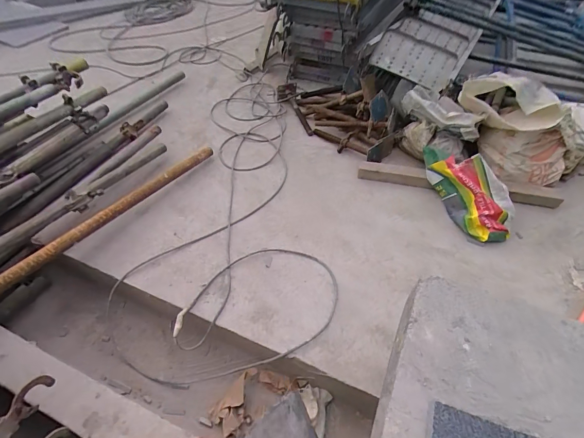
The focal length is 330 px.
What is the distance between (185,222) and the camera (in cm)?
146.1

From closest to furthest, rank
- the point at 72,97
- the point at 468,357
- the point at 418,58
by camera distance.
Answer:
the point at 468,357, the point at 72,97, the point at 418,58

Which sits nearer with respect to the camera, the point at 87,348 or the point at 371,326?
the point at 371,326

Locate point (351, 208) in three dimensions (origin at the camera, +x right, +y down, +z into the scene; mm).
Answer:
(275, -48, 1526)

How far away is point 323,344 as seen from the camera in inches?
41.83

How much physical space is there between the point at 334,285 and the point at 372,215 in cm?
44.4

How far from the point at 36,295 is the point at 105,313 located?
1.039 ft

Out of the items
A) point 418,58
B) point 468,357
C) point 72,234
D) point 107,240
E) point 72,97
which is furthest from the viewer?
point 418,58

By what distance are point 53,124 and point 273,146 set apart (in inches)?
42.78

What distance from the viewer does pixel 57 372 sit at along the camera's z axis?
3.179ft

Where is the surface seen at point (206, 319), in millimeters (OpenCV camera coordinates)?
(-288, 340, 1125)

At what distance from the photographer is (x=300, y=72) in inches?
100.33

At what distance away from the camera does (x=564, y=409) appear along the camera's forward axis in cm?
41.7

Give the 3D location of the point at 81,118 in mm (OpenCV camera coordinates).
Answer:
(-1036, -496, 1639)

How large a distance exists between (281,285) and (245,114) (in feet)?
4.188

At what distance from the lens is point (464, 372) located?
17.78 inches

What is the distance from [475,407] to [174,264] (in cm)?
110.5

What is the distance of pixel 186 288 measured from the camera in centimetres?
120.4

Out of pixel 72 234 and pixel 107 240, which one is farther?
pixel 107 240

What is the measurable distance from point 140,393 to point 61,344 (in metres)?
0.408

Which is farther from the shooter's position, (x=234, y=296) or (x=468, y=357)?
(x=234, y=296)

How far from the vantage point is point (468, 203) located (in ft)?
4.511

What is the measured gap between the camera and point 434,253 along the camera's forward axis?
1327 millimetres
